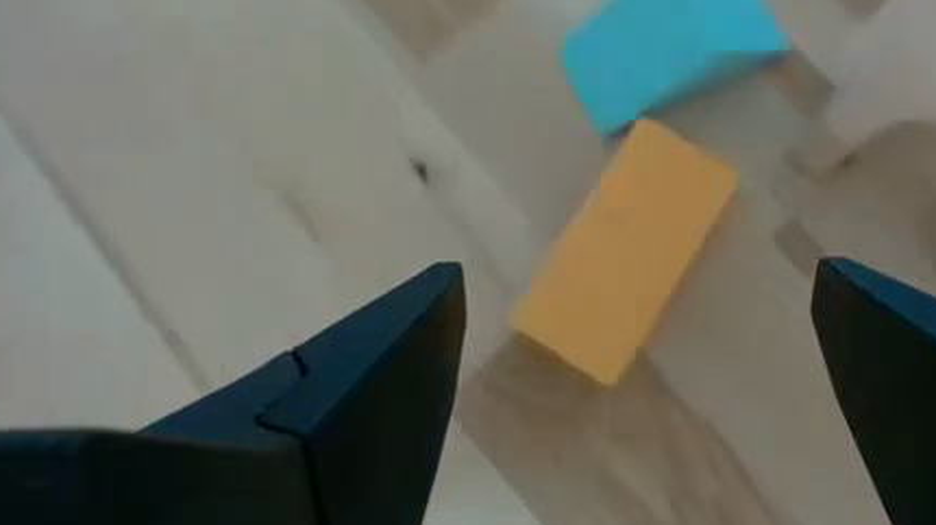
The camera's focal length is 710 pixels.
Scanning the photo from top to bottom, do you reach the pale wood block @ (924, 186) after the light blue block @ (673, 38)?
Yes.
Seen from behind a backlit sign showing this photo, does the pale wood block @ (924, 186) appear to the left or right of the orange block @ (627, 251)?
Left.
Would a gripper entering from the left border of the photo reach the light blue block @ (673, 38) sooner than one entering from the right border?
No.
If this photo were flipped horizontally, would the pale wood block @ (924, 186) appear on the left or right side of the gripper?
Left.
Of the two upright gridlines in a rule-of-thirds overlay, which one, left or right, is more distant from the light blue block @ (673, 38)?
Left.
To set a sponge in the same half of the image as the orange block @ (627, 251), should the robot put it in the left or right half?
Right.
